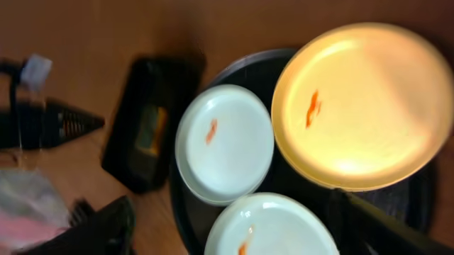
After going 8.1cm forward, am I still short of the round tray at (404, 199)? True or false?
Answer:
True
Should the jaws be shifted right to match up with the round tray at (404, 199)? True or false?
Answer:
True
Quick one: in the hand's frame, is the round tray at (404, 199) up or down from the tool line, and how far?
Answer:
10.2cm down
